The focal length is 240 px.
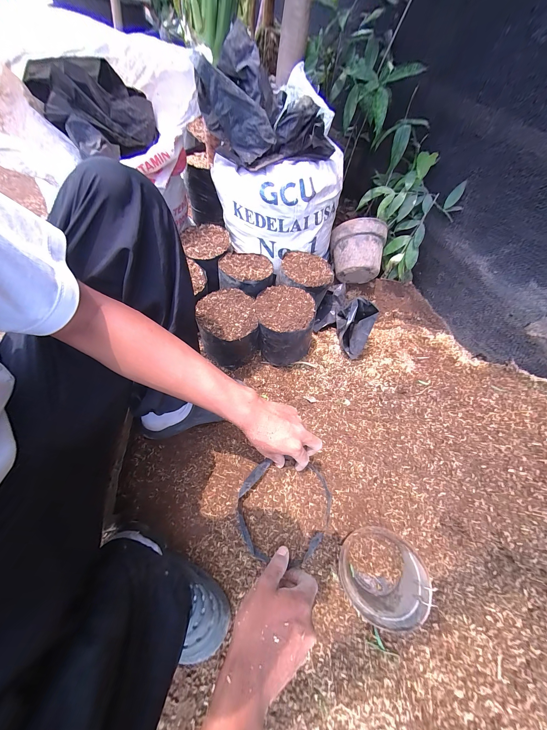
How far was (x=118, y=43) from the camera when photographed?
0.47 meters

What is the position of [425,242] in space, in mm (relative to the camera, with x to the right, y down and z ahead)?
(525, -422, 841)

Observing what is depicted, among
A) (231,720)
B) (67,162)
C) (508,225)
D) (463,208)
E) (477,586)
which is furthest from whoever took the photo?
(463,208)

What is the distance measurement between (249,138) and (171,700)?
110.5 cm

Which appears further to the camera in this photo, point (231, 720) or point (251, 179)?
point (251, 179)

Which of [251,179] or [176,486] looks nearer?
[176,486]

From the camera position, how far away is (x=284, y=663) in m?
0.25

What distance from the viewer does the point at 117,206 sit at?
311mm

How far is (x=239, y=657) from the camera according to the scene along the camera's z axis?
0.24 meters

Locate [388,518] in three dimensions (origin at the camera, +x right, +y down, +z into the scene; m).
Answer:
(0.239, 0.319, 0.506)

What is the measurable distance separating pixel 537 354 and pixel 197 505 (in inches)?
35.89

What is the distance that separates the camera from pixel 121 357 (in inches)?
11.90

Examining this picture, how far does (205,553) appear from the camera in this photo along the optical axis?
49.2cm

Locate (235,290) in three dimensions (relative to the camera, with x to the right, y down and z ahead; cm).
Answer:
(-9.9, -19.7, 64.0)

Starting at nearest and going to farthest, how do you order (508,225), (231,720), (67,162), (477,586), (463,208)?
(231,720) → (477,586) → (67,162) → (508,225) → (463,208)

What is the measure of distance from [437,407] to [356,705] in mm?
534

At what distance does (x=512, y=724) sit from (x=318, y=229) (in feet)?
3.30

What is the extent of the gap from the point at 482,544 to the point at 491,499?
0.279ft

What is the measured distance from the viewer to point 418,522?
48.6 cm

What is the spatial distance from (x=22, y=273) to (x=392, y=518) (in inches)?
26.61

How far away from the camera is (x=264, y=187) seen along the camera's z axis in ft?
2.03

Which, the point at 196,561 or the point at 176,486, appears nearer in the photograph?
the point at 196,561

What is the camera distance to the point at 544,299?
61.8cm
